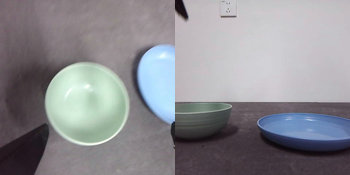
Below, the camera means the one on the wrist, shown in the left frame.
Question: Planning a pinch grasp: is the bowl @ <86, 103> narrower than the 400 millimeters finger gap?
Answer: Yes

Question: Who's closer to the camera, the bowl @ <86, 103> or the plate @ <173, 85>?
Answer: That's the bowl.

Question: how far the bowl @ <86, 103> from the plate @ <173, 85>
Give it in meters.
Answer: 0.222 meters

